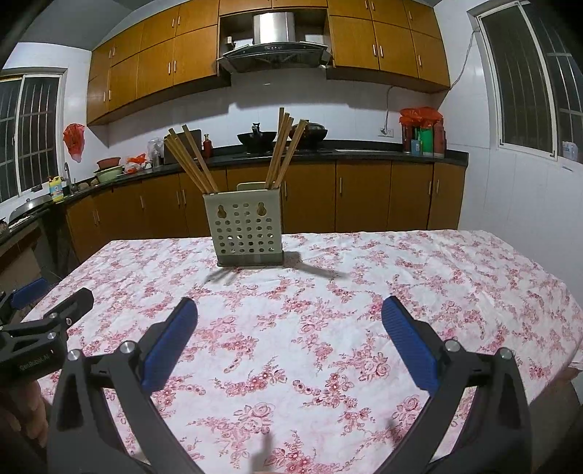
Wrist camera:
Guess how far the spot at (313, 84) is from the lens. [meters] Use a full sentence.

The depth of the spot at (313, 84) is 1.70 metres.

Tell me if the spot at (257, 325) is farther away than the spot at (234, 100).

No

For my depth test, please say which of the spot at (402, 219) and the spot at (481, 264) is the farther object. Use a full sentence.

Given the spot at (402, 219) and the spot at (481, 264), the farther one from the lens is the spot at (402, 219).

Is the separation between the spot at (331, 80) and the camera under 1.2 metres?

No

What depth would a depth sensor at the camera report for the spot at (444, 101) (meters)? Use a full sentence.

The spot at (444, 101) appears at a camera distance of 1.46 metres.

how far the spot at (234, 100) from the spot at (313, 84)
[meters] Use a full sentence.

In the real scene, the spot at (234, 100) and the spot at (313, 84) are separated by 0.74 metres, point to point.

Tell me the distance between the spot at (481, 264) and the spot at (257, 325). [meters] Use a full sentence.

Between the spot at (481, 264) and the spot at (257, 325), the distance is 0.48 metres.

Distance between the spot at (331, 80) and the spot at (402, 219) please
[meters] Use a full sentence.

The spot at (402, 219) lies at a distance from the spot at (331, 80) of about 1.41 metres.

